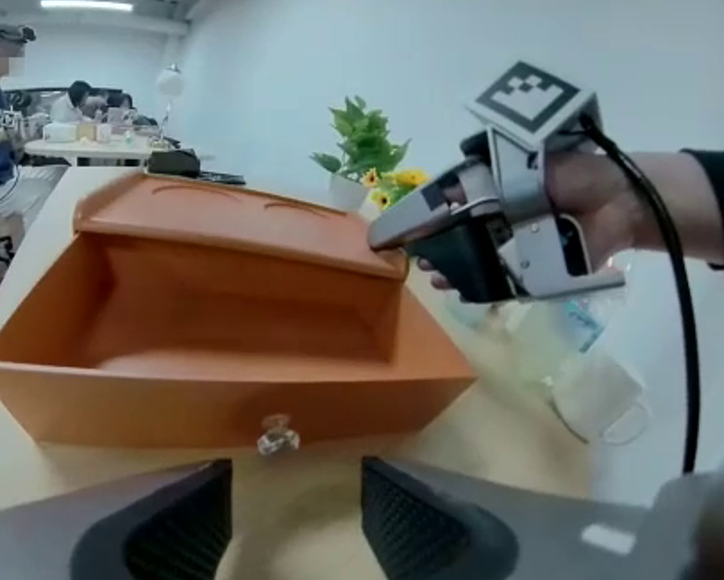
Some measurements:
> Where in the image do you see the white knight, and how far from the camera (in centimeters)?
white knight not found
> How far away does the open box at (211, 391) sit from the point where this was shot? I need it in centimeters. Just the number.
9.6
